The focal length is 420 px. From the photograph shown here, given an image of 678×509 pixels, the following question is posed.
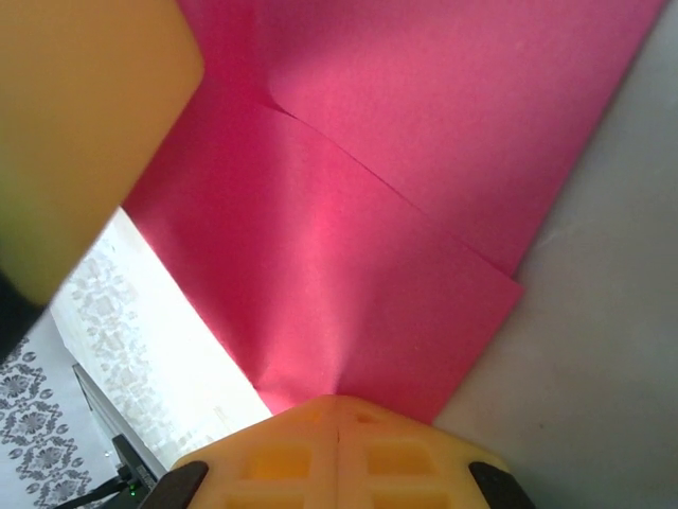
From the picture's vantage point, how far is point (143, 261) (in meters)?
0.169

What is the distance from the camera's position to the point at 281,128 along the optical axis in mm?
77

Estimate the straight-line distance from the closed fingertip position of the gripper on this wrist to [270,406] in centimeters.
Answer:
3.1

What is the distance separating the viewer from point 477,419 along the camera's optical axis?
0.220 feet

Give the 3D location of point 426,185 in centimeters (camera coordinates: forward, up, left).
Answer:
(6.0, 1.1, -1.2)

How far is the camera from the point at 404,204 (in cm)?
6.4

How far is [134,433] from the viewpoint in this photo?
1.153 ft

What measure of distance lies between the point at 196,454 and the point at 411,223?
5.0 cm

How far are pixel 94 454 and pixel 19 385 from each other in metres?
0.149

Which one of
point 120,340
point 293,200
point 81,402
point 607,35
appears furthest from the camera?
point 81,402

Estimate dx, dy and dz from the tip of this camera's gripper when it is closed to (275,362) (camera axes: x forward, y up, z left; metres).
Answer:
(0.012, 0.009, 0.017)

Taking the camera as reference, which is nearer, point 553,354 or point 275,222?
point 553,354

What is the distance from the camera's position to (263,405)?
0.423 ft

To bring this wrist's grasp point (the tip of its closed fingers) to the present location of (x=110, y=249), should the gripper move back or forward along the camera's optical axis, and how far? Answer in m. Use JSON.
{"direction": "forward", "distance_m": 0.110}

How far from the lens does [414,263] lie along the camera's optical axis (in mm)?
66

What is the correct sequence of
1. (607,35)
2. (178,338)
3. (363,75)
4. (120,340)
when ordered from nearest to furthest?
(607,35) → (363,75) → (178,338) → (120,340)

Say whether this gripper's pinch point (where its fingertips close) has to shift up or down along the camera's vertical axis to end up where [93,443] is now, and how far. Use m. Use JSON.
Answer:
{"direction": "down", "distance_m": 0.232}

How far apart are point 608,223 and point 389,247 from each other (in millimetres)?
32

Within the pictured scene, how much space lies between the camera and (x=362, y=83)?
61 mm

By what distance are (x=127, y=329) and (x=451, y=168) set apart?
0.231m

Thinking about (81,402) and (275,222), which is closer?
(275,222)

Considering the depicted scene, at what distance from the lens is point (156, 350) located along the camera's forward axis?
0.203 meters

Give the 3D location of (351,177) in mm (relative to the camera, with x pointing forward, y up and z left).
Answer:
(69, 13, -2)

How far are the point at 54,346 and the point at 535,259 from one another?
658 millimetres

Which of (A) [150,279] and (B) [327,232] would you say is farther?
(A) [150,279]

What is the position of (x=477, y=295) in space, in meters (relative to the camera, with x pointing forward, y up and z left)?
(0.060, -0.005, -0.020)
